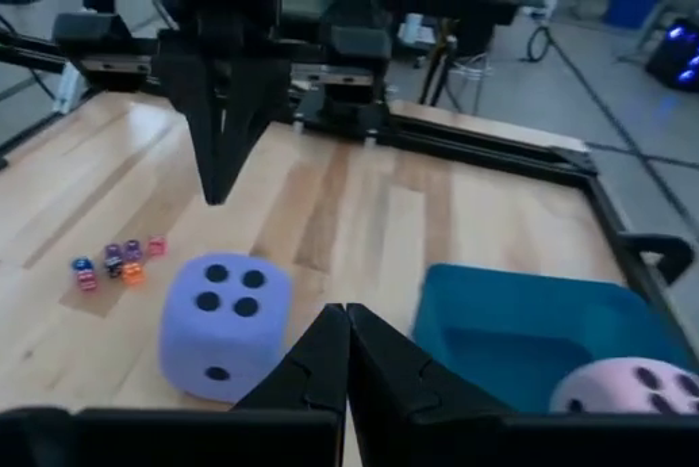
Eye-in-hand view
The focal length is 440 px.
Suppose we store range-from-camera for the purple die seen at (x=226, y=312) and the small dice seen at (x=157, y=248). Which gets the maximum of the two ranges, the purple die seen at (x=226, y=312) or the small dice seen at (x=157, y=248)?
the small dice

If I push the small dice seen at (x=157, y=248) from its right side, will it move toward the centre or away from the centre of the photo?
away from the centre

Ranking the objects by how close they appear to the image's bottom edge, closest first, does the purple die seen at (x=226, y=312) rank above the pink die seen at (x=629, y=385)?
no

Which wording, closer to or farther from, turns 'the small dice seen at (x=157, y=248) is ___ the lens than the purple die seen at (x=226, y=312)' into an incorrect statement?
closer to

If your eyes travel up the frame, which of the purple die seen at (x=226, y=312) or the pink die seen at (x=629, y=385) is the final one they meet?
the purple die

Someone sharing the camera's viewpoint is told to glance toward the pink die seen at (x=629, y=385). With 12 o'clock straight ahead, should they glance nearer 3 o'clock or 9 o'clock?
3 o'clock

